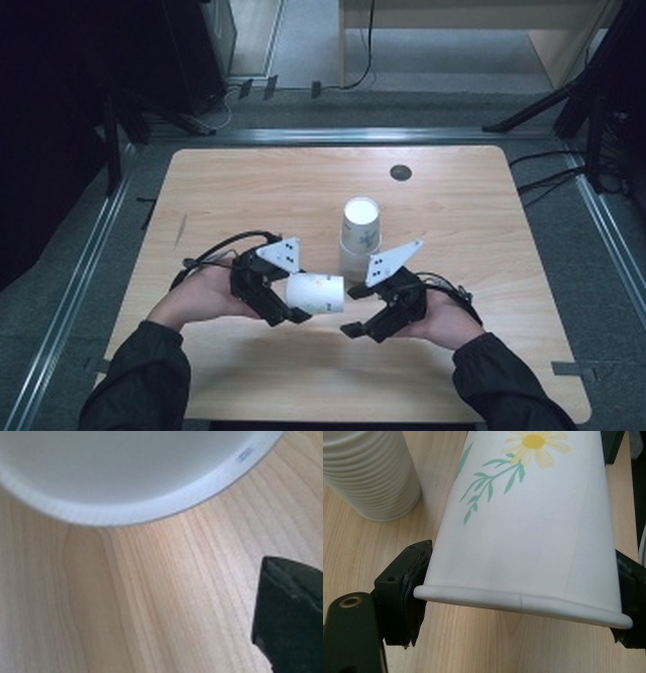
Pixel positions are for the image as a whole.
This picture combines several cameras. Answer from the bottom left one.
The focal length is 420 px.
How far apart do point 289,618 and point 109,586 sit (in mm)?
119

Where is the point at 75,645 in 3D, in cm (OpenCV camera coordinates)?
(-3.9, 4.2, 18.3)

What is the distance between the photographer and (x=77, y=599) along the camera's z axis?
0.640 feet

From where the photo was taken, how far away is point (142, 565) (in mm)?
203

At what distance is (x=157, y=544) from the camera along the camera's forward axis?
8.22 inches

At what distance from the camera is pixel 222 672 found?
0.574 ft

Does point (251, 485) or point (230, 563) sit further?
point (251, 485)

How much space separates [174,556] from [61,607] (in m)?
0.060

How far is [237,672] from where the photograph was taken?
17.5 centimetres

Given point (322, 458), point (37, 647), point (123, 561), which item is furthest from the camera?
point (322, 458)

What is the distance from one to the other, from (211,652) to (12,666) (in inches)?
3.47

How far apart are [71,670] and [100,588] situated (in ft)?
0.136

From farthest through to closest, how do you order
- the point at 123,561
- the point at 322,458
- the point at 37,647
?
the point at 322,458 → the point at 123,561 → the point at 37,647

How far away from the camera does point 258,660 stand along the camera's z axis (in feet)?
0.580

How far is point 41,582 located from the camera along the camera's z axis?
201mm

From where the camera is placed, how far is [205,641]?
0.182 m

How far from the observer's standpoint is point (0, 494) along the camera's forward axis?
233 millimetres

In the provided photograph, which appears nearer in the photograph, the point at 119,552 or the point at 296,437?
the point at 119,552

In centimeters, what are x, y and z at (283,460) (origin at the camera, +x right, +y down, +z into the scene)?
(6.2, -4.8, 23.1)

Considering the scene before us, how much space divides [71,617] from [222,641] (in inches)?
2.68

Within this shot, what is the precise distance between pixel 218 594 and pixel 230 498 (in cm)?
5.4

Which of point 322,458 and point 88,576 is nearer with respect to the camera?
point 88,576

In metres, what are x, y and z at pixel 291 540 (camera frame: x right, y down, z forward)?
(0.059, -0.005, 0.206)
